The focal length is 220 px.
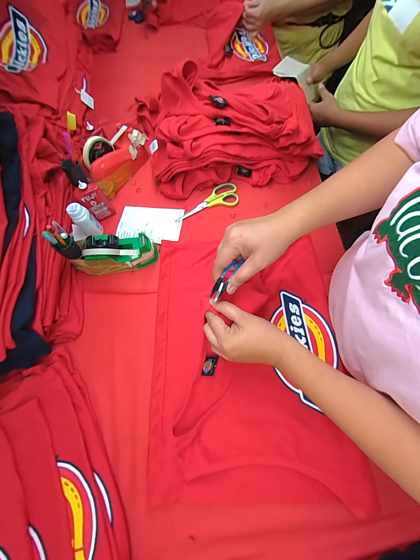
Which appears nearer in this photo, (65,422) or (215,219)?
(65,422)

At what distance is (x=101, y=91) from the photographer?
2.560 feet

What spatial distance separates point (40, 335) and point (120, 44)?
1083 millimetres

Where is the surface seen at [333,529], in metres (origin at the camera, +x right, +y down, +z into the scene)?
(0.204, 0.414, 0.364)

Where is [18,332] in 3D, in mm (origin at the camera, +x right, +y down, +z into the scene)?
(-346, 95, 396)

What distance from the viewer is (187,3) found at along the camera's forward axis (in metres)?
0.855

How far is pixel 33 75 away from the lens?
23.19 inches

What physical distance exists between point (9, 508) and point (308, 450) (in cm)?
50.7

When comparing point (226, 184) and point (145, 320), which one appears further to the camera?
point (226, 184)

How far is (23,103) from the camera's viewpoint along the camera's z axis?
21.07 inches

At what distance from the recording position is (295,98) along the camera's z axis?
1.914 feet

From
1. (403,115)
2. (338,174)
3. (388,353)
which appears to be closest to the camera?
(388,353)

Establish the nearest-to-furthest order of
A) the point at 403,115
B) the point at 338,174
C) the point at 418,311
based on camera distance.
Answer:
1. the point at 418,311
2. the point at 338,174
3. the point at 403,115

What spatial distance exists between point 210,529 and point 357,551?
234 mm

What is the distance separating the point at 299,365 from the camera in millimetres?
302

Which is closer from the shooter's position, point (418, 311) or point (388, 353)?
point (418, 311)

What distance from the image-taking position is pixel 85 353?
1.573ft

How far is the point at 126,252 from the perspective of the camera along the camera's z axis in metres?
0.497

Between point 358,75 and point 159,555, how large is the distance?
112.8 centimetres

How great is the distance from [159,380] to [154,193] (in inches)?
18.88

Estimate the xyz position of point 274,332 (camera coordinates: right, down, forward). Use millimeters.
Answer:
(94, 77, 322)

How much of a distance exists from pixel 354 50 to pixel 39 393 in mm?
1201

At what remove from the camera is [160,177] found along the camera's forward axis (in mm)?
582
